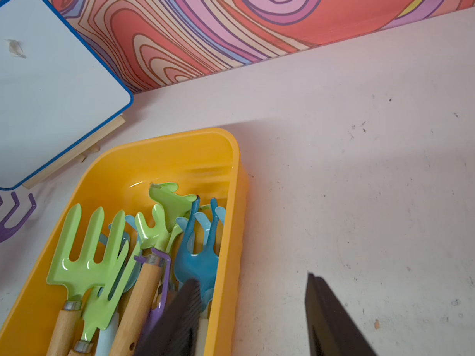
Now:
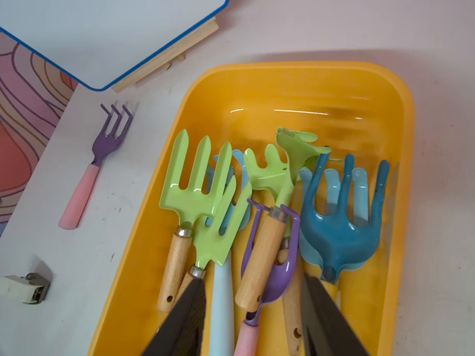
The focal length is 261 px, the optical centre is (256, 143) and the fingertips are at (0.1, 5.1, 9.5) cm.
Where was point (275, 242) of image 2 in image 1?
[149, 286]
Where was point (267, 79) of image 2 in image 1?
[153, 153]
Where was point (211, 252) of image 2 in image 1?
[98, 319]
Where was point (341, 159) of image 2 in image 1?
[208, 204]
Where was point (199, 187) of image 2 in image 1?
[91, 257]
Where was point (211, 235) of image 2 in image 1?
[100, 303]
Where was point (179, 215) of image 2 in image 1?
[68, 289]
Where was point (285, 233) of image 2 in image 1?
[162, 277]
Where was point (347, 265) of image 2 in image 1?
[210, 291]
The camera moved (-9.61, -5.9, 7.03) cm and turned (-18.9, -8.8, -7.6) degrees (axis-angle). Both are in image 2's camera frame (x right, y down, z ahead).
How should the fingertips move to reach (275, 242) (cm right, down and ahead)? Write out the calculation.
Match in image 1: (149, 286)
Lens distortion: small
Corrected for the turn = (149, 286) rotated by (18.9, 8.8, 7.6) degrees = (192, 174)
Disparity in x = 192 − 275 = -83 px
Pixels from centre = 192 − 256 = -64 px
Depth = (focal length × move right − pixels from centre × move ahead) ÷ disparity = (261 × (-9.61) − (-64) × 7.03) ÷ (-83) = (-2508.21 − (-449.92)) ÷ (-83) = -2058.29 ÷ (-83) = 24.8 cm
Right of the camera ≈ 1.8 cm
Down from the camera ≈ 8.8 cm
From the fingertips = (right, down, depth) − fingertips = (1.8, 8.8, 24.8) − (0.1, 5.1, 9.5) = (1.7, 3.7, 15.3) cm
Between the fingers? no
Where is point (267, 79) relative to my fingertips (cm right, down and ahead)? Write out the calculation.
Match in image 1: (153, 153)
Lens distortion: small
Corrected for the turn = (153, 153) rotated by (18.9, 8.8, 7.6) degrees = (199, 55)
Disparity in x = 199 − 267 = -68 px
Pixels from centre = 199 − 256 = -57 px
Depth = (focal length × move right − pixels from centre × move ahead) ÷ disparity = (261 × (-9.61) − (-57) × 7.03) ÷ (-68) = (-2508.21 − (-400.71)) ÷ (-68) = -2107.5 ÷ (-68) = 31.0 cm
Right of the camera ≈ 1.3 cm
Down from the camera ≈ -7.1 cm
From the fingertips = (right, down, depth) − fingertips = (1.3, -7.1, 31.0) − (0.1, 5.1, 9.5) = (1.2, -12.2, 21.5) cm
Between the fingers? no
